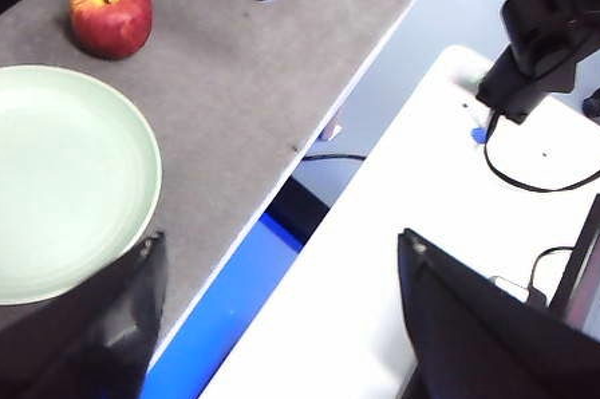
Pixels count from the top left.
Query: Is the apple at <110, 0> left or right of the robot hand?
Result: left
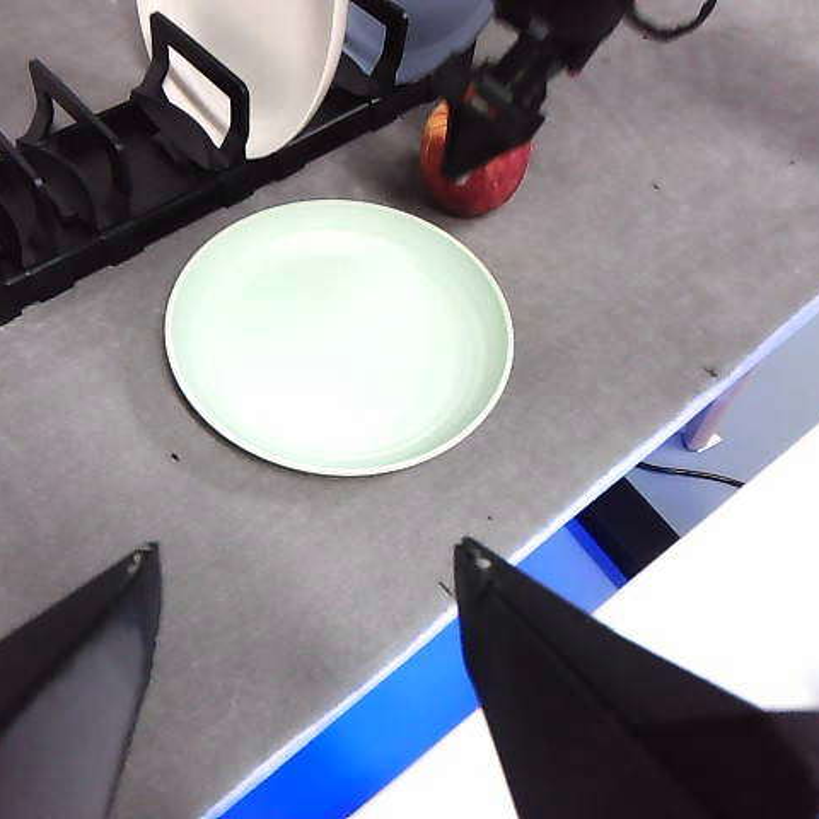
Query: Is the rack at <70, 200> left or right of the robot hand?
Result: left
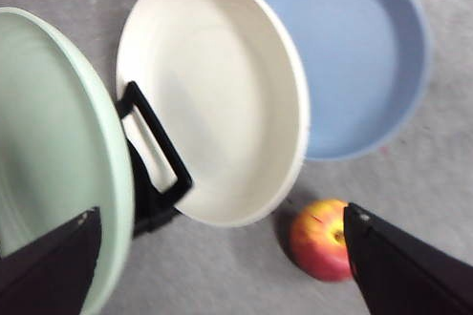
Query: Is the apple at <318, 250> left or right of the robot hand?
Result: right
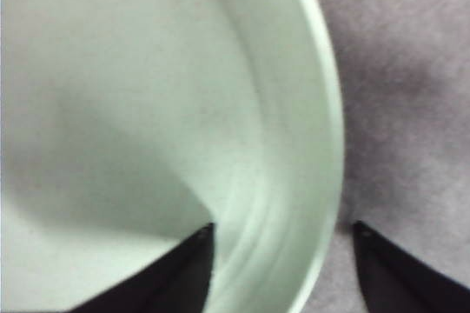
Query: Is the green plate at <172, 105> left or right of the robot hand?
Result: left
